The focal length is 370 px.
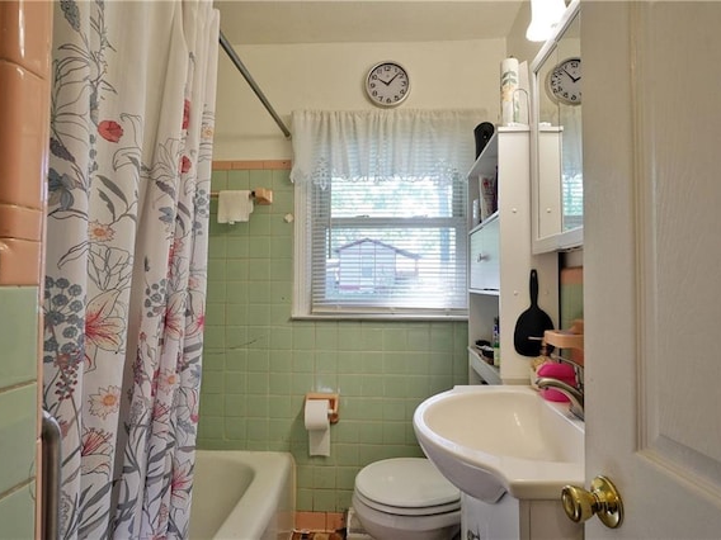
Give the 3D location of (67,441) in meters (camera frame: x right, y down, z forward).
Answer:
(-0.45, 0.26, 0.59)

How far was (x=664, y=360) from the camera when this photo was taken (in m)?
0.41

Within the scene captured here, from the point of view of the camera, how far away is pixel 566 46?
3.47 ft

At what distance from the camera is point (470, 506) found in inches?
40.2

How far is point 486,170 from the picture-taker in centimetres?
158

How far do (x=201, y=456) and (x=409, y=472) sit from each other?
1.00 metres

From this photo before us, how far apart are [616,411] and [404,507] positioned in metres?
1.04

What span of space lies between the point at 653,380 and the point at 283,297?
5.31 ft

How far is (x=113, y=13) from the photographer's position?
71 centimetres

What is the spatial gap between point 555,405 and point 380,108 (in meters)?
1.53

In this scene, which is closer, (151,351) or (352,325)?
(151,351)

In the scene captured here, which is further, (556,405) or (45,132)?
(556,405)

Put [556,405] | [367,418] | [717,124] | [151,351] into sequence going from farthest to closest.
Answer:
1. [367,418]
2. [556,405]
3. [151,351]
4. [717,124]

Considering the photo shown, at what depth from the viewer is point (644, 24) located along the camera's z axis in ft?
1.45

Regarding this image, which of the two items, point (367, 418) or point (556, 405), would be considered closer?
point (556, 405)

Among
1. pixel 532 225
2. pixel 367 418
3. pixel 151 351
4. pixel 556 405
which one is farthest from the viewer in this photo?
pixel 367 418

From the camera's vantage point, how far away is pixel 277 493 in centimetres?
151

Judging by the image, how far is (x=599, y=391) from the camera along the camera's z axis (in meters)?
0.53

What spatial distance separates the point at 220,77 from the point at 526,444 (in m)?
2.12

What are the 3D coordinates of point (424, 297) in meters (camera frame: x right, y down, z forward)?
(0.32, 0.14, 1.86)

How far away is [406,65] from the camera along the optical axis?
6.14 feet

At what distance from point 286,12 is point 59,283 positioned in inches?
65.1

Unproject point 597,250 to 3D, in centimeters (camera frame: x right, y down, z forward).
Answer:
(35, -3, 54)
